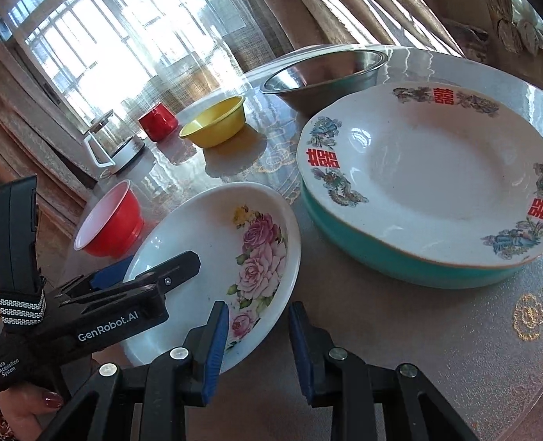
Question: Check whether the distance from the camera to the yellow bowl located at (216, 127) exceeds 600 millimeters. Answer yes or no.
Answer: no

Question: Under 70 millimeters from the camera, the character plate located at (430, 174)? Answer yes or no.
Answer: no

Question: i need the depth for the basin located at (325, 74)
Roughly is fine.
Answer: 297 millimeters

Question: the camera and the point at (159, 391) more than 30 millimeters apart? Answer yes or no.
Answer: yes

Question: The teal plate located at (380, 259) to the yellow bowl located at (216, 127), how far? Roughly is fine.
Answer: 281 millimeters

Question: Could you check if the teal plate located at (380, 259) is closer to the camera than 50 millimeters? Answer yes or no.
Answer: no

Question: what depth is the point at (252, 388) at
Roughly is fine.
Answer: 105 millimeters

